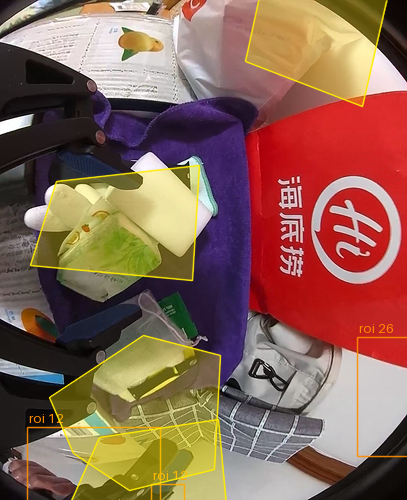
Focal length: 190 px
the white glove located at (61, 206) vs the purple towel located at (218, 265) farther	the purple towel
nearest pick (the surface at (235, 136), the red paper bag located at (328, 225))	the red paper bag located at (328, 225)
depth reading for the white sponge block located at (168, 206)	144 mm
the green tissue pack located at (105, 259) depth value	131 mm
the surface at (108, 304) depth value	178 mm
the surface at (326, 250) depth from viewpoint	134 mm
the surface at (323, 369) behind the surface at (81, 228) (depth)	26 mm
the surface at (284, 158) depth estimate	158 mm
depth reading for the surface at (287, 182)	160 mm
